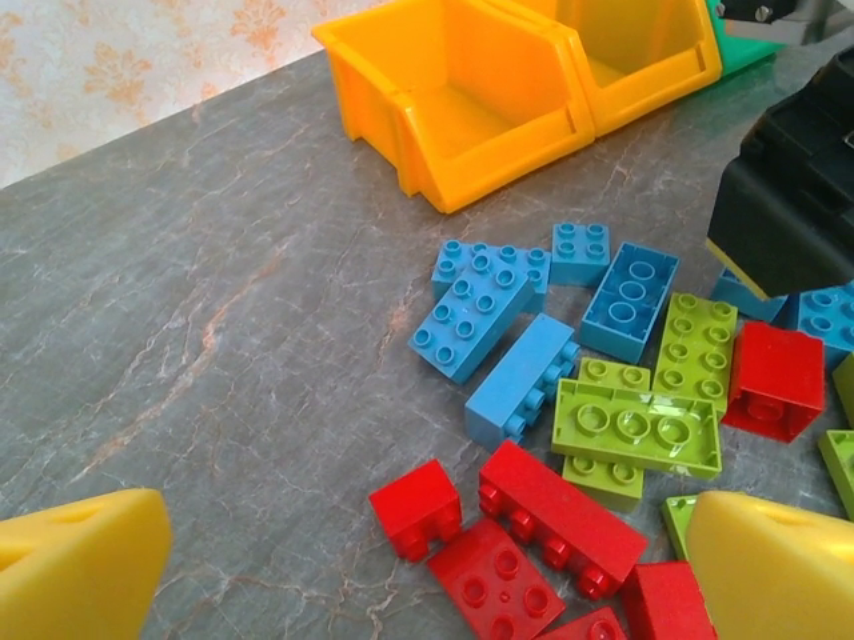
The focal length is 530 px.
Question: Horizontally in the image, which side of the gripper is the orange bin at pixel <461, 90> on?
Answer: right

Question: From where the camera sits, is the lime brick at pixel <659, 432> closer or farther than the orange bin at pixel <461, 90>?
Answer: closer

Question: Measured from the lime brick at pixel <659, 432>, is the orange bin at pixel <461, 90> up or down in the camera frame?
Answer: up

